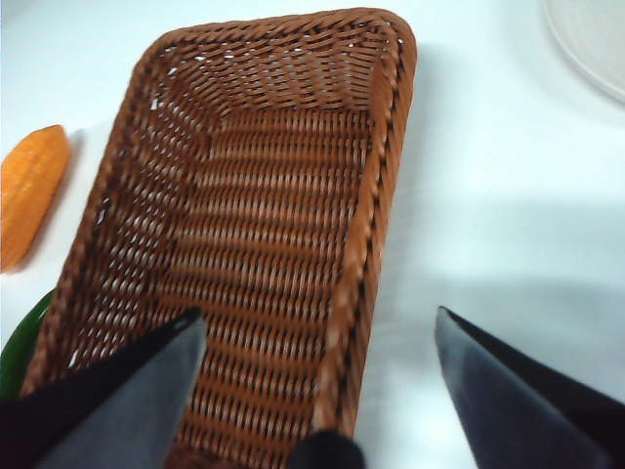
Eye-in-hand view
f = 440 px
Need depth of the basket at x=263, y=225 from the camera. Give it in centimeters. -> 29.5 cm.
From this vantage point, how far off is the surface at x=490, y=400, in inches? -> 3.9 in.
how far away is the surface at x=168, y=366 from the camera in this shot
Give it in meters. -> 0.103 m.
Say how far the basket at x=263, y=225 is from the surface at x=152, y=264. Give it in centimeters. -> 8.1 cm.
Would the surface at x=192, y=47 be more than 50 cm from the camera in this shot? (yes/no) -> No.
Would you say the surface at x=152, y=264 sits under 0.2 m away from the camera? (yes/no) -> No.
